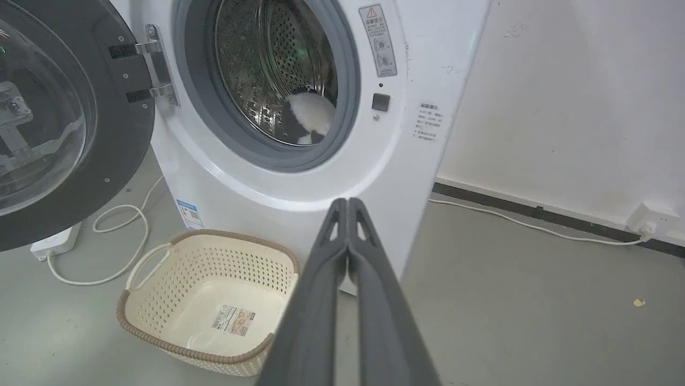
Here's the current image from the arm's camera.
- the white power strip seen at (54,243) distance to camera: 68.7cm
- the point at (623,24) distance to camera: 55.9cm
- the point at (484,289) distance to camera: 68.4cm
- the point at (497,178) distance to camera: 87.6cm
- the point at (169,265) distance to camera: 55.9cm
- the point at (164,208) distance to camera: 87.0cm
